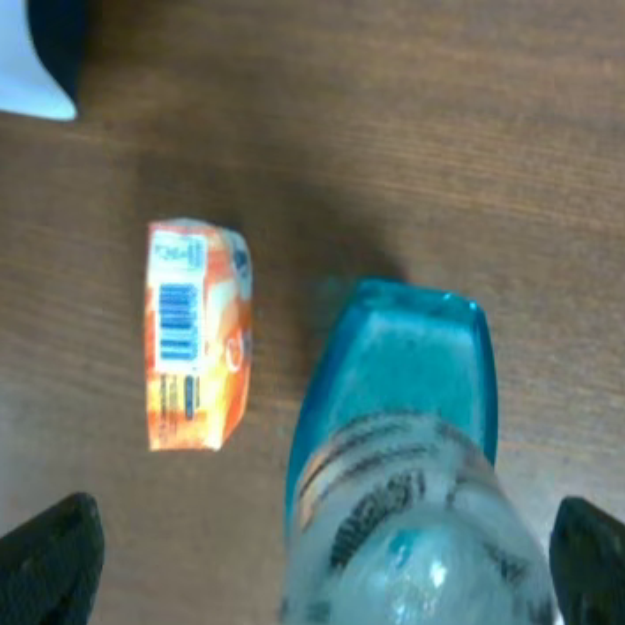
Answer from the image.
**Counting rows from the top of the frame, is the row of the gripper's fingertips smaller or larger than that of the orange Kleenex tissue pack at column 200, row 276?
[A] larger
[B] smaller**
[A] larger

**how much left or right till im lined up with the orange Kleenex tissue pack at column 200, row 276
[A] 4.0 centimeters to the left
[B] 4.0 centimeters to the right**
[A] 4.0 centimeters to the left

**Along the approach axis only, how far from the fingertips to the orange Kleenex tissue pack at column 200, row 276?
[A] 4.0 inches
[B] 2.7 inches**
[A] 4.0 inches

